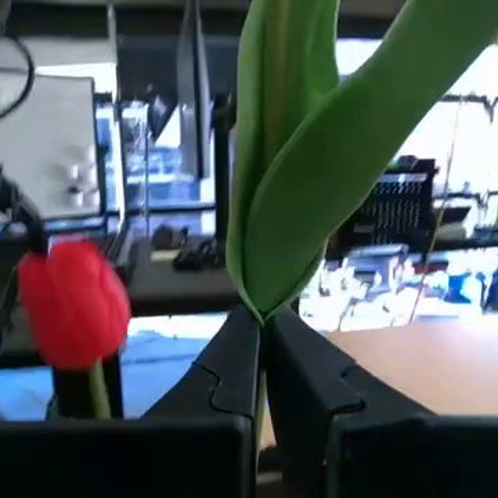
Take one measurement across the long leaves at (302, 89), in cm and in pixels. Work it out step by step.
True span ≈ 4.2 cm
Opposite edges: (240, 41), (390, 159)
Span in pixels = √((390 − 240)² + (159 − 41)²) = 191 px
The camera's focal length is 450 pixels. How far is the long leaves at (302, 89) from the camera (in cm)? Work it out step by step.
Distance from the camera = focal length × true span ÷ span in pixels = 450 × 4.2 ÷ 191 = 9.9 cm
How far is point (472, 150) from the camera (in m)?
4.06
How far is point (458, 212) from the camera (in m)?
2.78
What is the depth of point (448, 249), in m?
2.53
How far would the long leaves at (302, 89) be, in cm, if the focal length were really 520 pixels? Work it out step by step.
Distance from the camera = focal length × true span ÷ span in pixels = 520 × 4.2 ÷ 191 = 11.4 cm
